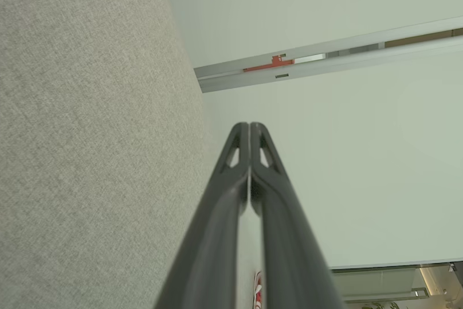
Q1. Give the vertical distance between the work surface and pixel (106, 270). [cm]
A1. 0.0 centimeters

